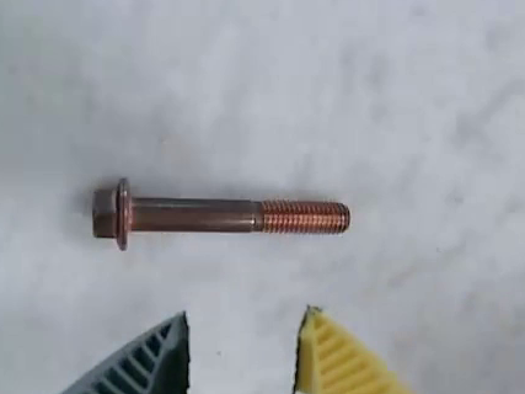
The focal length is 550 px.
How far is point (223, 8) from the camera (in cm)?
16.8
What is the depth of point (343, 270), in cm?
18.7
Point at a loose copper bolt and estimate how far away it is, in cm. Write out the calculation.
Pixel: (220, 213)
Opposite edges: (92, 216), (313, 200)
Size in pixels = sqrt((313 - 92)^2 + (216 - 200)^2) = 222 px
Real size: about 7.0 cm
Depth = focal length * real size / size in pixels = 550 * 7.0 / 222 = 17.3 cm
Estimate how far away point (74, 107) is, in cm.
16.8
